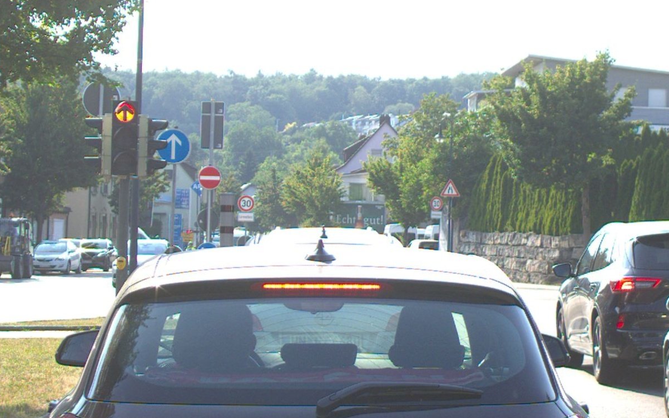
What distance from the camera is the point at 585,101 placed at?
199 ft

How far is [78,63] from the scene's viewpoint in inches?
666

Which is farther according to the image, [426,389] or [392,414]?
[426,389]

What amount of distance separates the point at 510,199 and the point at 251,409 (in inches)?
2917

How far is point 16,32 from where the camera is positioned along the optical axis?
16.3m

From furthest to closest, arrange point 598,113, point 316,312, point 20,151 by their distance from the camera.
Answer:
point 20,151 → point 598,113 → point 316,312

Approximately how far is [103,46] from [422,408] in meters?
12.9

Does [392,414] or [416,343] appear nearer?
[392,414]

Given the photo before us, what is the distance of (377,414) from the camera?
493cm

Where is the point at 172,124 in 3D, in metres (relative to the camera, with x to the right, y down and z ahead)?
(-2.46, -1.26, 28.85)

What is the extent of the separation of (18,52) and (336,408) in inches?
493

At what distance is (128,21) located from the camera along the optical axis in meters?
17.1

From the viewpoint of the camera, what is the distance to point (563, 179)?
202 feet

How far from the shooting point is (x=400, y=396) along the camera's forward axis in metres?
5.28

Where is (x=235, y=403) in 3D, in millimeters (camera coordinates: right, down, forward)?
(-259, 504, 4972)

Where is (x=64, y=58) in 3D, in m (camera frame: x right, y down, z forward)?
(-2.40, -1.34, 16.98)

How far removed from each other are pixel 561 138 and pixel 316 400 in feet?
186

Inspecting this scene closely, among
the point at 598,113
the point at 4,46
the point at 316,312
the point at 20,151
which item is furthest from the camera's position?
the point at 20,151

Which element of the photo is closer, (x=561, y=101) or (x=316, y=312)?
(x=316, y=312)

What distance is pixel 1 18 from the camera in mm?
16286

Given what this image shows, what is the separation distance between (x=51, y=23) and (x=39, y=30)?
246cm

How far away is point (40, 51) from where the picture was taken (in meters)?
17.0

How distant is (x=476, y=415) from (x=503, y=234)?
73.6 m
